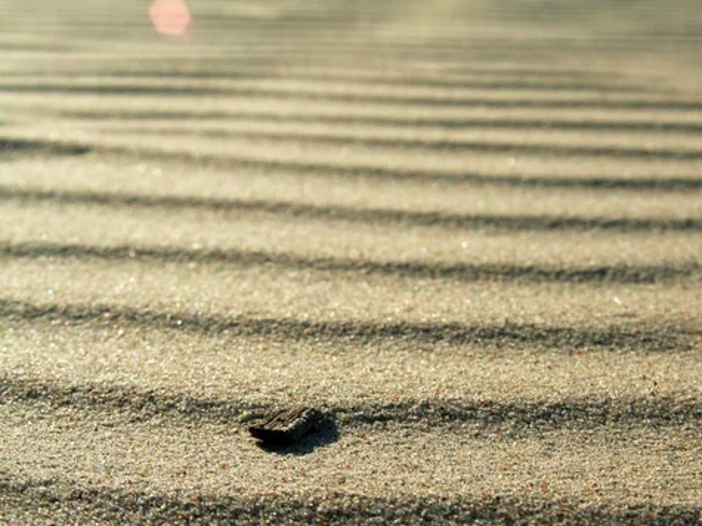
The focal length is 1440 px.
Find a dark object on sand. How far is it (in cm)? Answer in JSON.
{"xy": [288, 424], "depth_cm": 41.7}
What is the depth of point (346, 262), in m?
0.53
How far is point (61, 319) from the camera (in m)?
0.48
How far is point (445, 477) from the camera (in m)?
0.40
